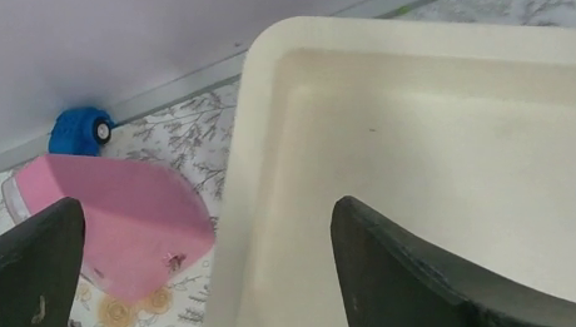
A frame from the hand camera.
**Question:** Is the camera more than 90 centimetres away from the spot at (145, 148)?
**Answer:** no

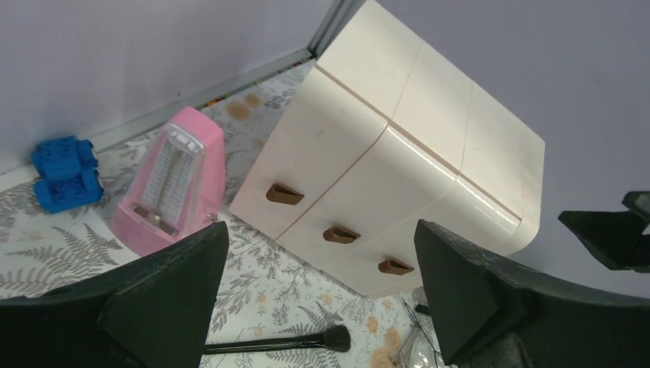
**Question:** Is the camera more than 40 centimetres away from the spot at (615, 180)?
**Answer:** yes

